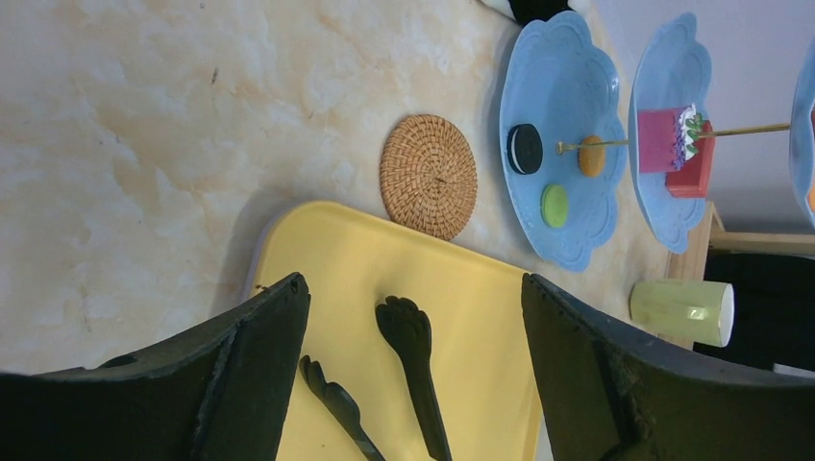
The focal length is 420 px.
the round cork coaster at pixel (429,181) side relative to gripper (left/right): Right.
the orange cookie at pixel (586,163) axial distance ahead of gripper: 28.1 cm.
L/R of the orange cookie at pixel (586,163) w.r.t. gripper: Right.
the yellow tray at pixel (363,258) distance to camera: 26.6 cm.
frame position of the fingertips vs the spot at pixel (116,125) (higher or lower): Lower.
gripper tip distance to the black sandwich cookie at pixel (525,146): 26.7 cm.
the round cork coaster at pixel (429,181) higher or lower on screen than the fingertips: Higher.
